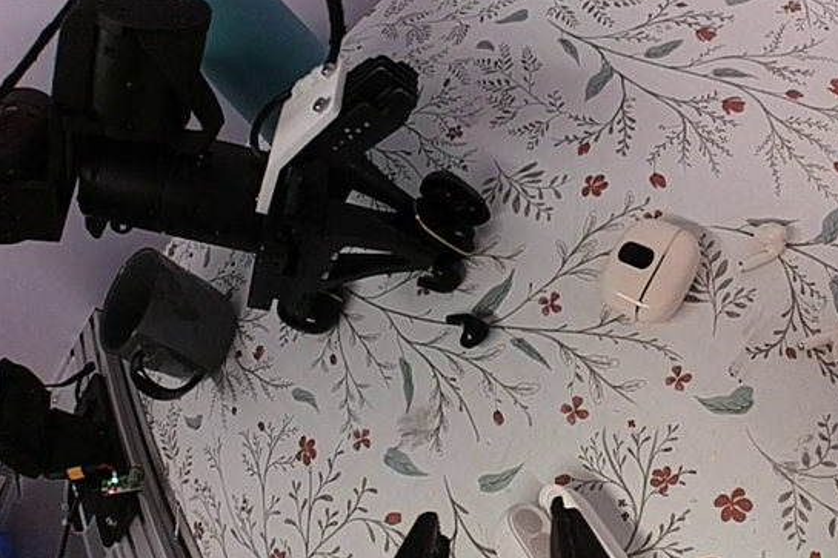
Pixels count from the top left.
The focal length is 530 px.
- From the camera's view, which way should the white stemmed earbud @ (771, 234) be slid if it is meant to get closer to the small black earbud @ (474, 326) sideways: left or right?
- Left.
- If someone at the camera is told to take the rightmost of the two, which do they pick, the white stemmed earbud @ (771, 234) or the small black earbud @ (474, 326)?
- The white stemmed earbud.
